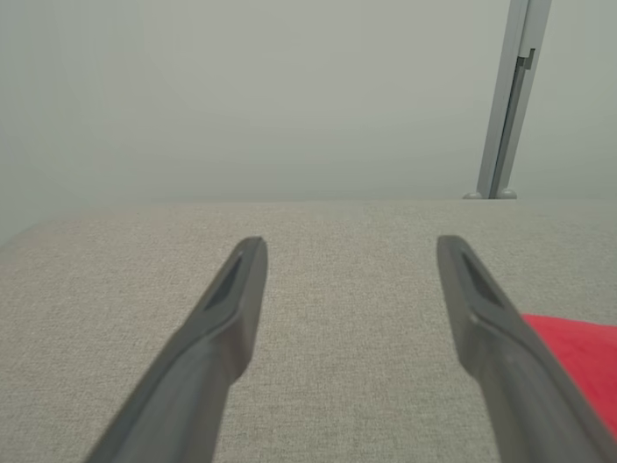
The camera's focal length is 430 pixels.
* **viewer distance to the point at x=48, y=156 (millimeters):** 807
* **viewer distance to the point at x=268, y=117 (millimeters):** 755
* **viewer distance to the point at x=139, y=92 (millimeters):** 742
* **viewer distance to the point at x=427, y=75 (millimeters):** 707
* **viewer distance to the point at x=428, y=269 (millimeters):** 366
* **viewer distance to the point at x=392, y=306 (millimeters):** 328
